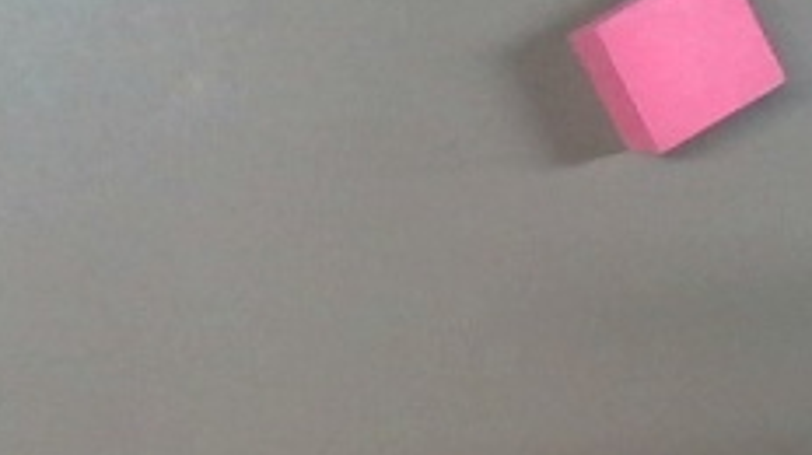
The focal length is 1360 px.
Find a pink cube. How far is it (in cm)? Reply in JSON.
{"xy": [677, 57], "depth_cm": 55.0}
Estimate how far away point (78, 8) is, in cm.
60.4
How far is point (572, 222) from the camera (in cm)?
62.2
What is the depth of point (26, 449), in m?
0.643
